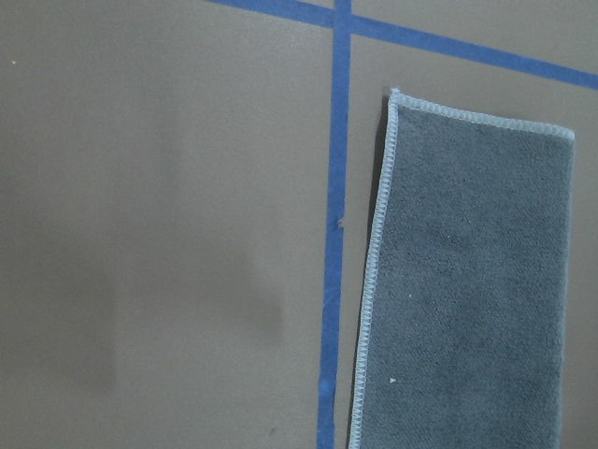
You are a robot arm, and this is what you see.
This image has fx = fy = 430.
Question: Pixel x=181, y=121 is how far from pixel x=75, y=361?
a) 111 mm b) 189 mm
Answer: a

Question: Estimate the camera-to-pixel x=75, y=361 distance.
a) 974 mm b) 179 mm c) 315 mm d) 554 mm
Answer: b

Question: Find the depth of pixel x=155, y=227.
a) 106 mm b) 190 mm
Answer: b

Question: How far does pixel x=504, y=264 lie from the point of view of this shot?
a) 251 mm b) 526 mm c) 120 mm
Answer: a

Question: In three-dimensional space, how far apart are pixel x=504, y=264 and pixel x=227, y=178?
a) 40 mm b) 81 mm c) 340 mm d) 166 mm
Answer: d

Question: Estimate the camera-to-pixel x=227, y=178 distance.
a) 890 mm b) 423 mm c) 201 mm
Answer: c

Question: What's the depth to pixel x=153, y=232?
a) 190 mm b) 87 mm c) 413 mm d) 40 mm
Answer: a

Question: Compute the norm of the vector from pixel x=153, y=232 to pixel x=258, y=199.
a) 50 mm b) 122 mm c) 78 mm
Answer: a

